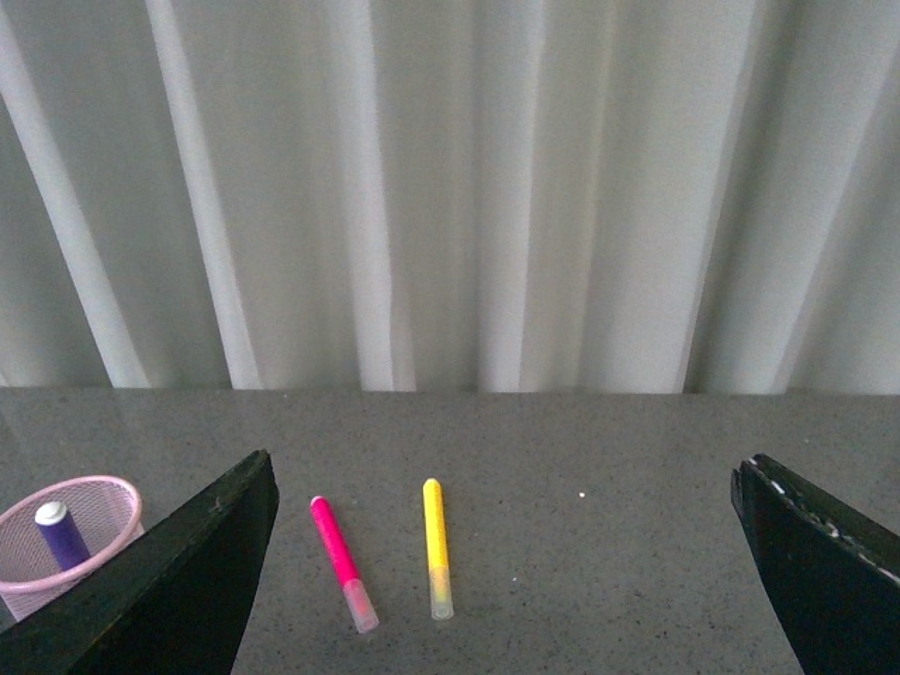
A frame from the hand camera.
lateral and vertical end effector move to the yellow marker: left 20 mm, down 280 mm
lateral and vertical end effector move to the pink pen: left 90 mm, down 284 mm
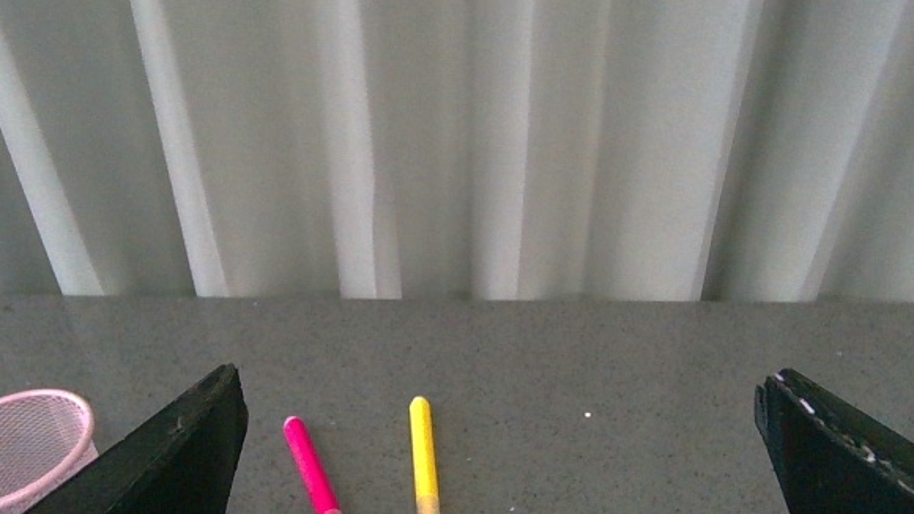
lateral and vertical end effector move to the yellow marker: left 17 mm, down 284 mm
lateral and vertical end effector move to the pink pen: left 87 mm, down 285 mm
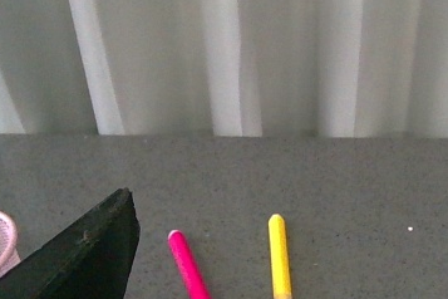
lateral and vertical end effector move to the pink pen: left 90 mm, down 284 mm
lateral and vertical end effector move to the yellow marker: left 20 mm, down 280 mm
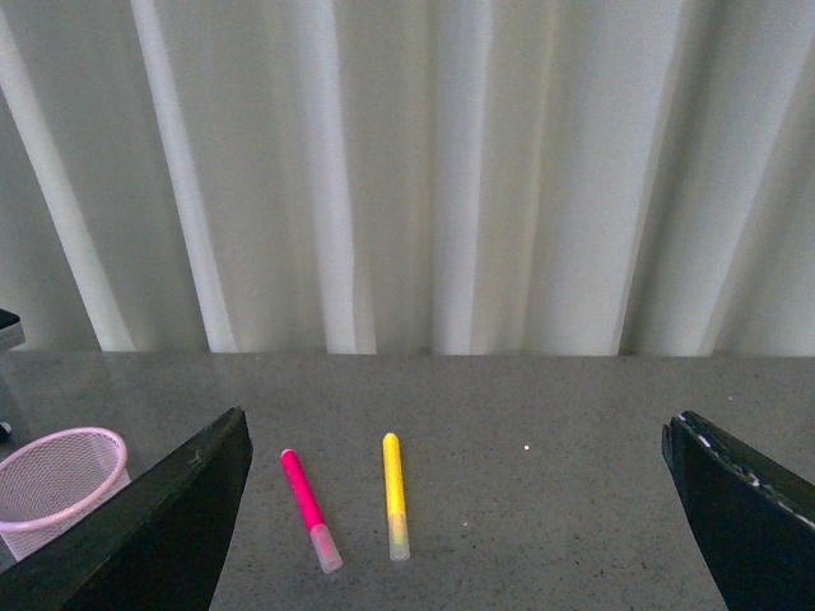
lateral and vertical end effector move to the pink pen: left 87 mm, down 284 mm
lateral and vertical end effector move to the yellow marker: left 19 mm, down 280 mm
